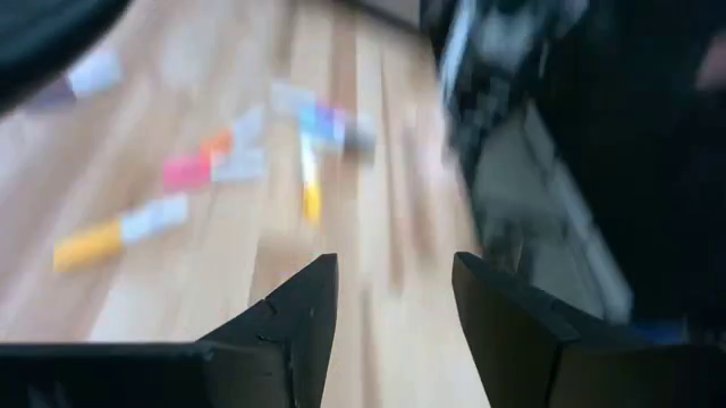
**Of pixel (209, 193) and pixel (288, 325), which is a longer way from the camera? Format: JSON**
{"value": "pixel (209, 193)"}

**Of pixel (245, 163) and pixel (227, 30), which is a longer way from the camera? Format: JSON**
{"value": "pixel (227, 30)"}

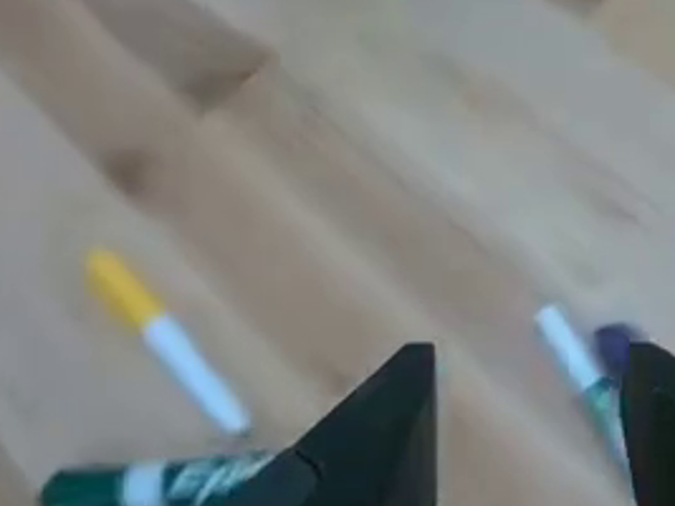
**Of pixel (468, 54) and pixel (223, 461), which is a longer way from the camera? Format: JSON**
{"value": "pixel (468, 54)"}

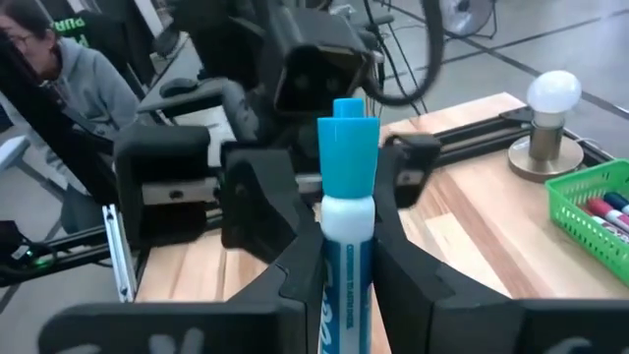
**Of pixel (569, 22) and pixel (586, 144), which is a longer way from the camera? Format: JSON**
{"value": "pixel (569, 22)"}

